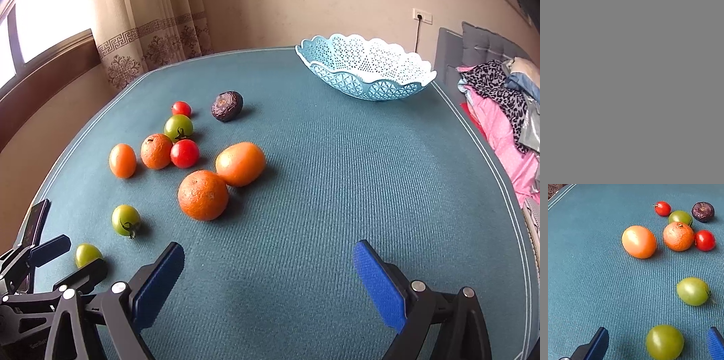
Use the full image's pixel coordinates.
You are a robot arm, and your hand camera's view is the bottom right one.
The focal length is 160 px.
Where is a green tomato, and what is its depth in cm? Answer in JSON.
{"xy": [664, 343], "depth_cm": 11.1}
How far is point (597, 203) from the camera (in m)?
0.289
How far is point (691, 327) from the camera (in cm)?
14.5
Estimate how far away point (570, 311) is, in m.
0.146
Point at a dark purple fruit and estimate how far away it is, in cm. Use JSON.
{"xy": [703, 212], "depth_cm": 24.4}
